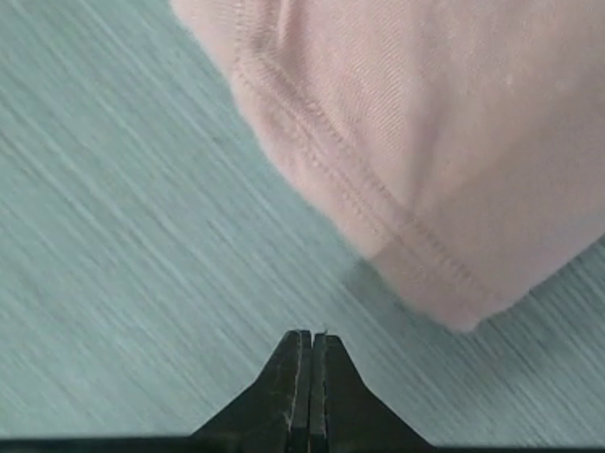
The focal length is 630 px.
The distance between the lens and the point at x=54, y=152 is 0.188 m.
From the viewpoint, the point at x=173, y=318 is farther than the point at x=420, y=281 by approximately 0.043 m.
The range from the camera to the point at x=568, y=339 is 0.155 m.
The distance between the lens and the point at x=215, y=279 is 0.184 m.
